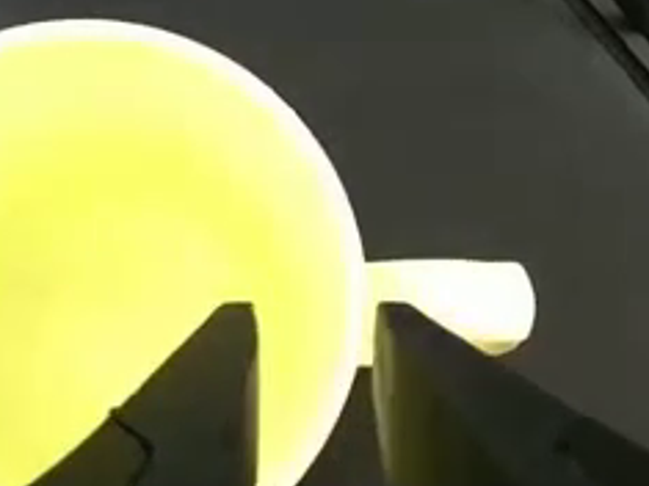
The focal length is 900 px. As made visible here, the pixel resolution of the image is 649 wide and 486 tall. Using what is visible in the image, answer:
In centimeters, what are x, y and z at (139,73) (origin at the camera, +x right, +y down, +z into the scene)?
(-3.1, -2.8, 14.5)

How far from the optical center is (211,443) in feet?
0.231

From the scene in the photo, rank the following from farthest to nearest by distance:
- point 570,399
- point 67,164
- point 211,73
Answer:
point 570,399 → point 67,164 → point 211,73

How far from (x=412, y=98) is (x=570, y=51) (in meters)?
0.047

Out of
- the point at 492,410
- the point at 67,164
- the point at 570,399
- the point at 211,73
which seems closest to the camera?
the point at 492,410

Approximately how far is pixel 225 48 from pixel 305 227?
0.108m

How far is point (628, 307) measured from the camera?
236 mm

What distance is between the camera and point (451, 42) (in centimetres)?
24.7

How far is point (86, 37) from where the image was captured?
0.137m

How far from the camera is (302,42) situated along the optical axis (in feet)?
0.790

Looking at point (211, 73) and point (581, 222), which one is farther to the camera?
point (581, 222)

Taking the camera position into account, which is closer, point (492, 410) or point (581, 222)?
point (492, 410)

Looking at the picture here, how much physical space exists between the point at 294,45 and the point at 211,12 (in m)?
0.024

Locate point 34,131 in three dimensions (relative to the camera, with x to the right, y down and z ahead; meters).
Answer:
(-0.052, -0.020, 0.155)

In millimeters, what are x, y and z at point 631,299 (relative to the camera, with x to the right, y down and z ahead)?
(77, 14, 237)

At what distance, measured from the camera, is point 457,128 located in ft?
0.791

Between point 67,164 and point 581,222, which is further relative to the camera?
point 581,222

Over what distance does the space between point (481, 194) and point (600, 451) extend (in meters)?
0.170

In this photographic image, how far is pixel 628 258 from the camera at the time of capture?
23.9 cm

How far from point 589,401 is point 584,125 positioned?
0.238 feet

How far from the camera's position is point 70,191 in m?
0.174

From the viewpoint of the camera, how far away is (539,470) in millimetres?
68

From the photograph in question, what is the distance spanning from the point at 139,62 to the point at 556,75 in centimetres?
14.2
